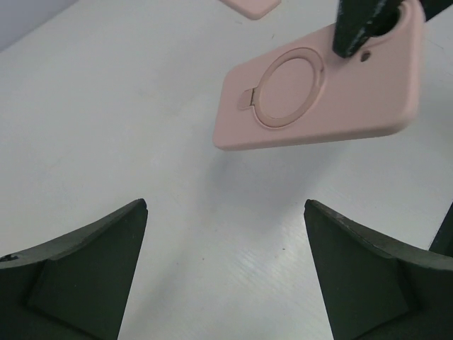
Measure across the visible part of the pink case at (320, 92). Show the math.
True size ≈ 14.6 cm
Opposite edges: (214, 128), (420, 60)
Size in pixels = √((420 - 214)² + (128 - 60)²) = 217 px
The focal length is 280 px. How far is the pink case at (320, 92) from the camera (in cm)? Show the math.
Depth = focal length × true size / size in pixels = 280 × 14.6 / 217 = 18.8 cm
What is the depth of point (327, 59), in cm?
16.4
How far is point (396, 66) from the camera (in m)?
0.133
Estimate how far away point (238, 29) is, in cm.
47.5
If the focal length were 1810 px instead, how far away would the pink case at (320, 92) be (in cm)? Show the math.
Depth = focal length × true size / size in pixels = 1810 × 14.6 / 217 = 121.8 cm
